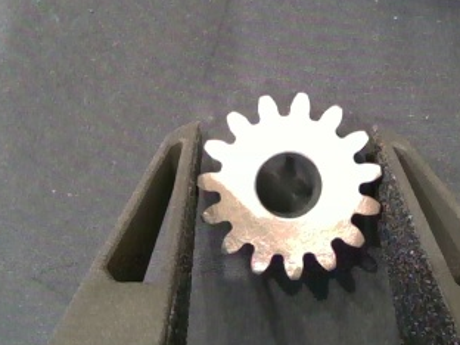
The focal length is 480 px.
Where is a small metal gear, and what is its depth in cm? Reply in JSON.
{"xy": [288, 180], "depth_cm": 12.7}
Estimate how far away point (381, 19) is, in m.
0.136
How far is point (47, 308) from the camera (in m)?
0.134
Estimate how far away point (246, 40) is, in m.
0.136
